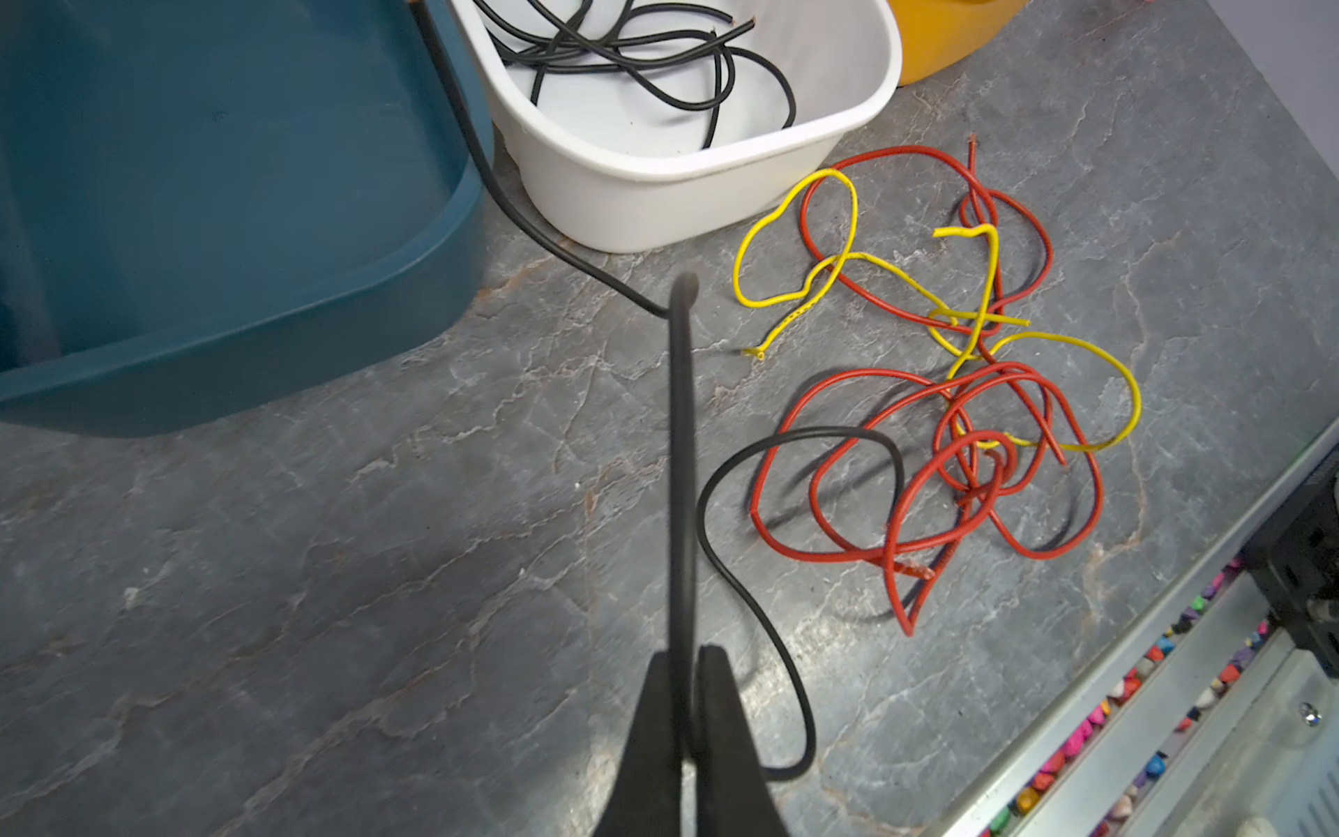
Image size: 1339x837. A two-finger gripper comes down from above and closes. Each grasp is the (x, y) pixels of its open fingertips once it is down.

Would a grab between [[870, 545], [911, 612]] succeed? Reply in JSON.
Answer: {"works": false, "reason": "blocked"}

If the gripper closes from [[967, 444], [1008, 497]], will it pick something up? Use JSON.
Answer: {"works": false, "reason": "slips"}

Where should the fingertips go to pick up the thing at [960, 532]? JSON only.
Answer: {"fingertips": [[921, 492], [960, 550]]}

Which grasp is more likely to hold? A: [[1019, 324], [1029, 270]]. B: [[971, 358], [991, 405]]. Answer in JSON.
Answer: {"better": "B", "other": "misses"}

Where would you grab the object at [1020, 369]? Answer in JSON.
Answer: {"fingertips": [[1001, 417], [1011, 354]]}

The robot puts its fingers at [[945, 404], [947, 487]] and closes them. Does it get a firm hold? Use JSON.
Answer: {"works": true}

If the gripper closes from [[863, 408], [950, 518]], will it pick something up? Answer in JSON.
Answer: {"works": true}

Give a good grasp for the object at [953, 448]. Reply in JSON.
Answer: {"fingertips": [[882, 430], [933, 492]]}

